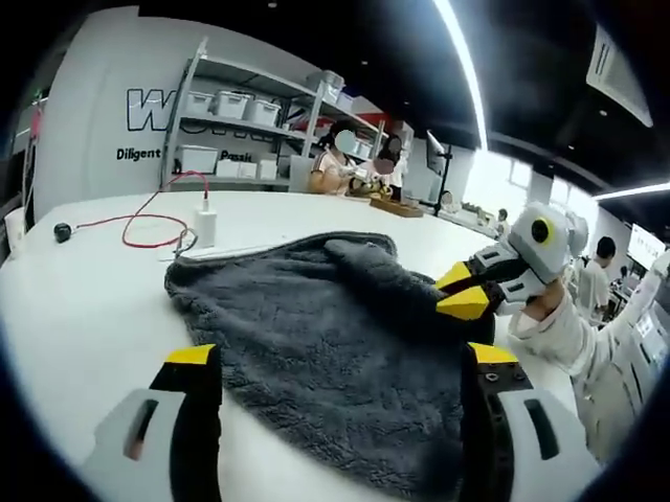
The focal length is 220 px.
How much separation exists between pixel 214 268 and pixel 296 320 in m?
0.119

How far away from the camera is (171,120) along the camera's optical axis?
4.752 feet

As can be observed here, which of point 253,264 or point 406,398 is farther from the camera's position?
point 253,264

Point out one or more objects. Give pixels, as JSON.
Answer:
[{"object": "shelf lettering", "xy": [139, 155]}]

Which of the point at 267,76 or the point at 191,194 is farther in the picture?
the point at 267,76

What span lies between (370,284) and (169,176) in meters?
1.957

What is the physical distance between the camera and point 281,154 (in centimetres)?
271.9

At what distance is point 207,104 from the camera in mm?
1429

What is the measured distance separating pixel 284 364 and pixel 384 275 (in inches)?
5.50

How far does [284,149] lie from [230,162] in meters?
1.015

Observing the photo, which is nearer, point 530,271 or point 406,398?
point 406,398

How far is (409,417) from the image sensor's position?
0.392ft

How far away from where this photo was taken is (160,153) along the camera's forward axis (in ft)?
5.037

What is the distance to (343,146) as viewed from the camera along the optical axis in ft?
4.962

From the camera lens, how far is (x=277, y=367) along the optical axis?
142mm

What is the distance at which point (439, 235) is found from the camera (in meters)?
0.710

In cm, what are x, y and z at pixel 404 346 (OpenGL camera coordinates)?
(6.2, -9.2, -19.3)

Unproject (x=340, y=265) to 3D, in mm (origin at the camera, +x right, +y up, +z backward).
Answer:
(1, -18, -288)
